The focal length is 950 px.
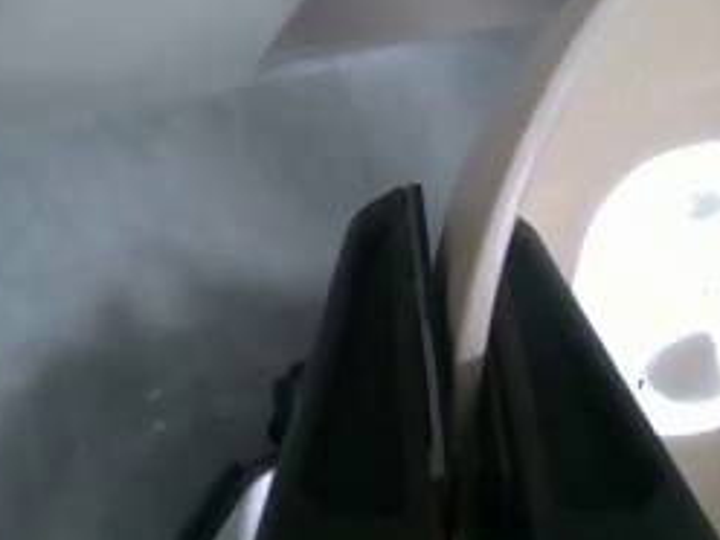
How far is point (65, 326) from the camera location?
0.753m

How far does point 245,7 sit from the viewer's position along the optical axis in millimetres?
538

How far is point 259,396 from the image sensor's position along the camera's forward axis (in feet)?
2.644

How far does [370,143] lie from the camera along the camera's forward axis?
0.850m

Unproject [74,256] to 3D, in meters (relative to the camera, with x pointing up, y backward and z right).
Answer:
(0.010, -0.757, -0.229)

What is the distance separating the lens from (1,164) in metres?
0.737

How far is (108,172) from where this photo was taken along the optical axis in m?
0.768

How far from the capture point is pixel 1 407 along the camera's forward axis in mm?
734

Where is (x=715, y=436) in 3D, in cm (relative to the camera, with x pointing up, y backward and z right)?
(-3.0, -16.8, 6.4)

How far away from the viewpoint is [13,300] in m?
0.739

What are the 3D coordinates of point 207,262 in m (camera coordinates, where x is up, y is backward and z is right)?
(0.006, -0.795, -0.128)

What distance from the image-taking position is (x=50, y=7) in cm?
46.2
